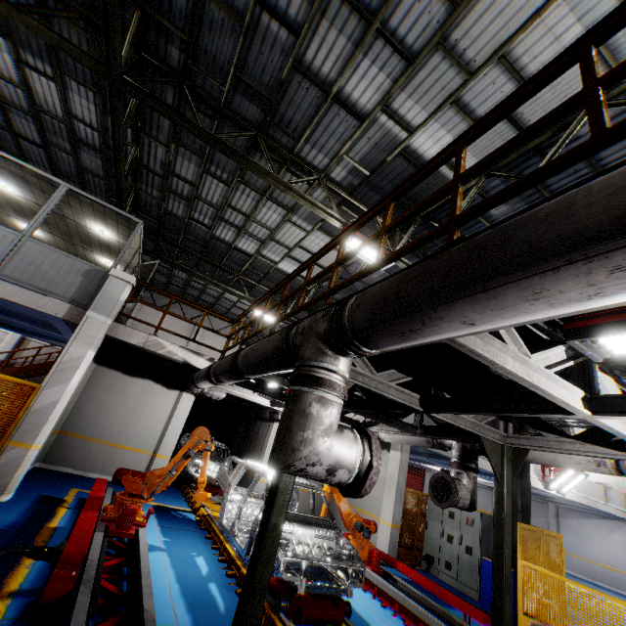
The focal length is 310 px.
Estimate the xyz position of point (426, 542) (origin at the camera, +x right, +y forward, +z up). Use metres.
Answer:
(3.91, 10.73, -7.86)

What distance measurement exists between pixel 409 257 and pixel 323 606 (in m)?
9.22

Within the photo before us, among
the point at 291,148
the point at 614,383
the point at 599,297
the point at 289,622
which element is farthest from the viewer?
the point at 291,148

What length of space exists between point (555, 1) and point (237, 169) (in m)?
7.34

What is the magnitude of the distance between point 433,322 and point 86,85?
10.5 m

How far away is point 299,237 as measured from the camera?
11.2 m

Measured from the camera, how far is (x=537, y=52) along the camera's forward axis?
515cm

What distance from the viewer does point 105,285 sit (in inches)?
318

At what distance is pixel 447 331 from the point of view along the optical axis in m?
1.79

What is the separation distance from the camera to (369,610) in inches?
243

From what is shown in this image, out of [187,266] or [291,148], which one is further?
[187,266]

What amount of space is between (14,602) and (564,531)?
2882cm

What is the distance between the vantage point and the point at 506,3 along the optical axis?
4746 mm

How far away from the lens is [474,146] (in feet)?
22.2

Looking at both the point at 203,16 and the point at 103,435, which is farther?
the point at 103,435

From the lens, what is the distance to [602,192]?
113 cm

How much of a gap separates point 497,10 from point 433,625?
1035cm

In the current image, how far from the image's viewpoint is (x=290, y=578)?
4.64m

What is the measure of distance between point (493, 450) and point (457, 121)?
6.32 meters

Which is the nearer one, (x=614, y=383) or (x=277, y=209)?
(x=614, y=383)

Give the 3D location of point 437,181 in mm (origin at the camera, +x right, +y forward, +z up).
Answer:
(3094, 7766, 3264)

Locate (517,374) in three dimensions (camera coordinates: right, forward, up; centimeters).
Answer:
(164, 251, -49)

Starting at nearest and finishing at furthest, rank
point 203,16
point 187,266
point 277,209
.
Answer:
1. point 203,16
2. point 277,209
3. point 187,266
